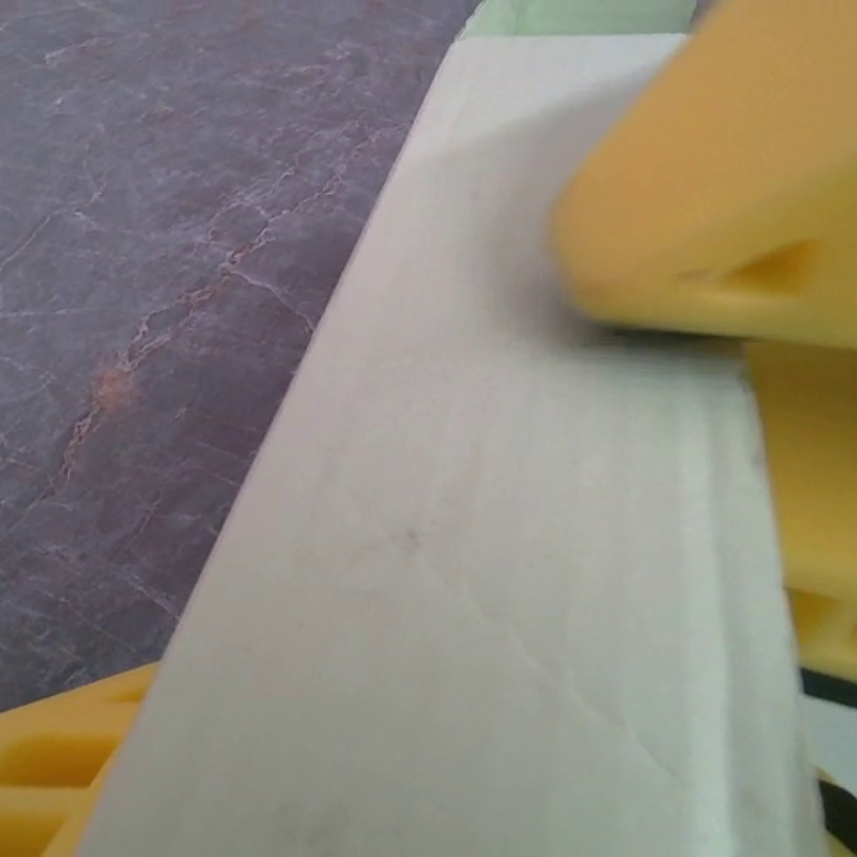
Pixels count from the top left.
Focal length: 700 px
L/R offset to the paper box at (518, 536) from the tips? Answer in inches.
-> right 0.5 in
